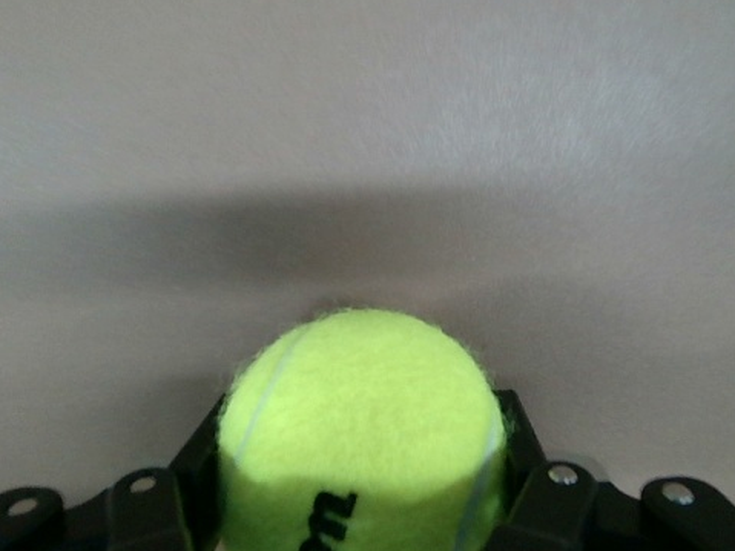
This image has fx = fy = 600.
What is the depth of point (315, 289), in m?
0.19
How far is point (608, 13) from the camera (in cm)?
18.3
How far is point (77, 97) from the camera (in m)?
0.19
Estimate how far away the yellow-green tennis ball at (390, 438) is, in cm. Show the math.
True size ~ 6.4 cm
Opposite edges: (218, 438), (504, 438)
Apparent size = 504 - 218 = 286 px
Depth = focal length * true size / apparent size = 600 * 6.4 / 286 = 13.4 cm
